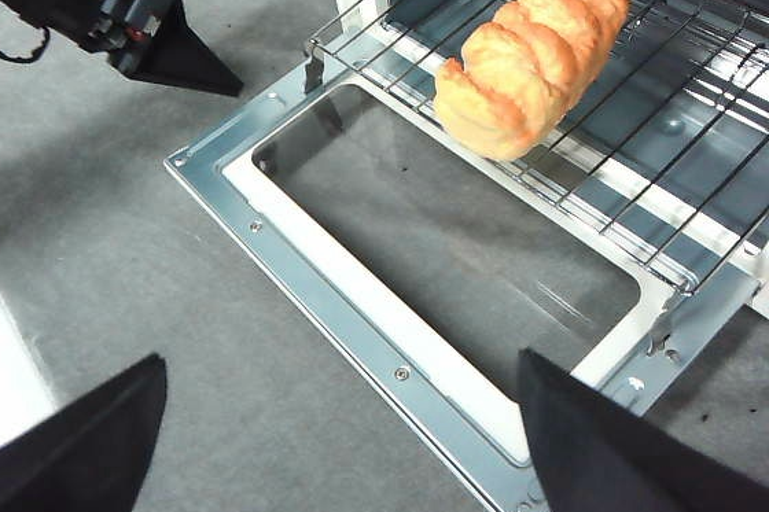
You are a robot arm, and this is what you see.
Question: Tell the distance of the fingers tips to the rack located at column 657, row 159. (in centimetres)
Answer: about 30 centimetres

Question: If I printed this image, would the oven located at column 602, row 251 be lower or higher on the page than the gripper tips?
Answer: higher

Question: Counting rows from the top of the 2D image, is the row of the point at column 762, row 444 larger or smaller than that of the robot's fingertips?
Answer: larger

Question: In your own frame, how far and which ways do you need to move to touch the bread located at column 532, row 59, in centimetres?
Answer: 9 centimetres to the right / 4 centimetres up / 18 centimetres forward

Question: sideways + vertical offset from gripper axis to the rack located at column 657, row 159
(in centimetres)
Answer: 18 centimetres to the right / 2 centimetres down

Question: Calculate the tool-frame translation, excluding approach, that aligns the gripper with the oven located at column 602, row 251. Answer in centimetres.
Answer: 13 centimetres to the right / 6 centimetres down

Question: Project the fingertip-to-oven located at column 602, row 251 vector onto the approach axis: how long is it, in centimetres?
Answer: about 19 centimetres

